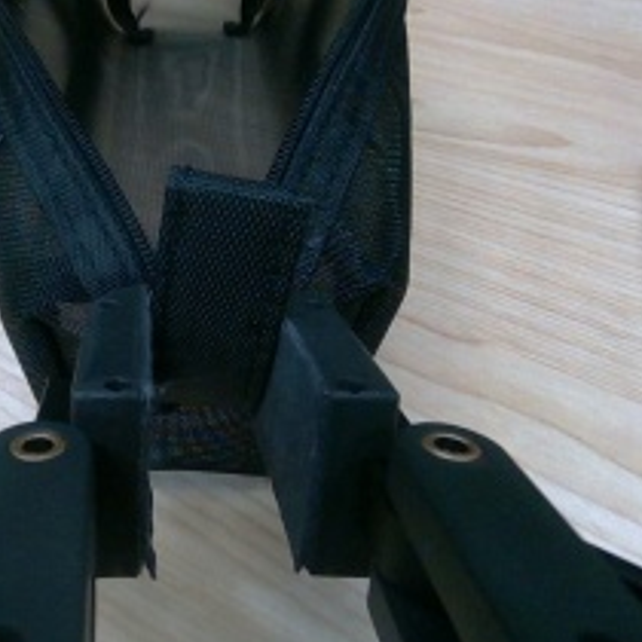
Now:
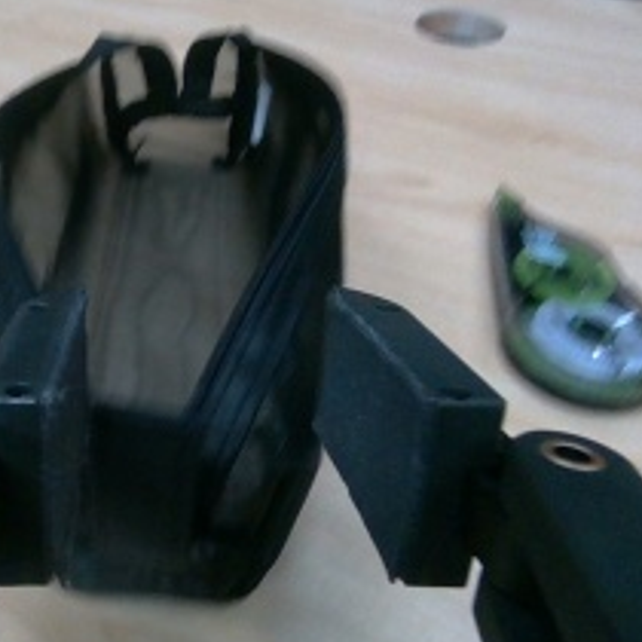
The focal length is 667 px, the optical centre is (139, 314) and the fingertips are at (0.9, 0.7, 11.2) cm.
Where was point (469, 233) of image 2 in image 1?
[629, 210]
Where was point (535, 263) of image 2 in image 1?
out of view
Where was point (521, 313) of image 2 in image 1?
out of view
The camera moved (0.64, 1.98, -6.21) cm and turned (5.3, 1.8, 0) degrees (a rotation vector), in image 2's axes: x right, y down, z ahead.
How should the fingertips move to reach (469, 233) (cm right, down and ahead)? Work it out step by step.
In image 1: (629, 210)
Lens distortion: small
Without the rotation = (629, 210) rotated by (-5.3, -1.8, 0) degrees = (593, 274)
Disparity in x = 593 - 469 = 124 px
Pixels from centre = 593 - 139 = 454 px
Depth = (focal length * move right - pixels from centre * move ahead) / disparity = (667 * 0.64 - 454 * (-6.21)) / 124 = (426.88 - (-2819.34)) / 124 = 3246.22 / 124 = 26.2 cm
Right of the camera = (x - centre x) * depth / focal length = (469 - 139) * 26.2 / 667 = 13.0 cm
Down from the camera = (y - centre y) * depth / focal length = (233 - 314) * 26.2 / 667 = -3.2 cm
From the fingertips = (right, down, depth) - fingertips = (13.0, -3.2, 26.2) - (0.9, 0.7, 11.2) = (12.1, -3.9, 15.0) cm
Between the fingers? no
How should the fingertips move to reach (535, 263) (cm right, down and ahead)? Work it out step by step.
In image 1: out of view, so can't triangulate
Estimated depth ~ 22.9 cm
Right of the camera = (x - centre x) * depth / focal length = (535 - 139) * 22.9 / 667 = 13.6 cm
Down from the camera = (y - centre y) * depth / focal length = (263 - 314) * 22.9 / 667 = -1.8 cm
From the fingertips = (right, down, depth) - fingertips = (13.6, -1.8, 22.9) - (0.9, 0.7, 11.2) = (12.7, -2.5, 11.7) cm
Between the fingers? no
